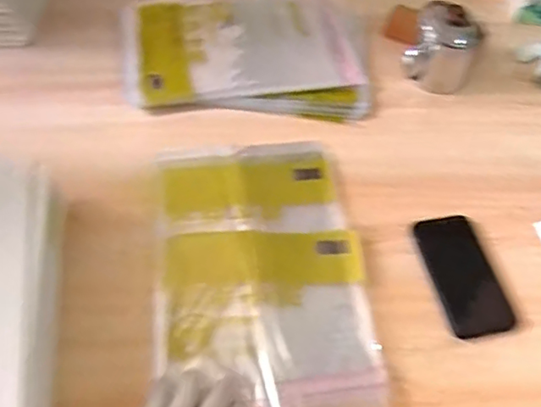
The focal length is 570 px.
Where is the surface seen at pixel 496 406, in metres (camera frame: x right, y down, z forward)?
(0.224, 0.201, 0.566)

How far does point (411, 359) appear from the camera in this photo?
0.585 metres

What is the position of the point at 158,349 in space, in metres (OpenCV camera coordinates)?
(-0.115, 0.150, 0.588)

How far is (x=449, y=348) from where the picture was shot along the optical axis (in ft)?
1.971

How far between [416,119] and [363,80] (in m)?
0.093

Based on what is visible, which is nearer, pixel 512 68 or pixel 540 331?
pixel 540 331

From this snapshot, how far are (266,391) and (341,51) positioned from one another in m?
0.500

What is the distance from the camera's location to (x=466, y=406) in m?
0.565

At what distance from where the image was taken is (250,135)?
0.764m

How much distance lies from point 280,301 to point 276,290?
0.51 inches

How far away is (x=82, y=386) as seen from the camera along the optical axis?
565 millimetres

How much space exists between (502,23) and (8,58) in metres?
0.789

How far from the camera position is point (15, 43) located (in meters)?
0.911

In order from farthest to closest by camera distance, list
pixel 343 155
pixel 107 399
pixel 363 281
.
pixel 343 155 > pixel 363 281 > pixel 107 399

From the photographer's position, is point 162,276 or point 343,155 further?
point 343,155

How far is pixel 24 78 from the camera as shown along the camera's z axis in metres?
0.905

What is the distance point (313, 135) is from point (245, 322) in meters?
0.282

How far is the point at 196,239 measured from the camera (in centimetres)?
65.6

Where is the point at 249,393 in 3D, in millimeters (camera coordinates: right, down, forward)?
(-20, 184, 555)

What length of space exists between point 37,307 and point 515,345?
490 mm

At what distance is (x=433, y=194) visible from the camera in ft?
2.350

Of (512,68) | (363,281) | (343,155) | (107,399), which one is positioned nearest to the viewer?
(107,399)
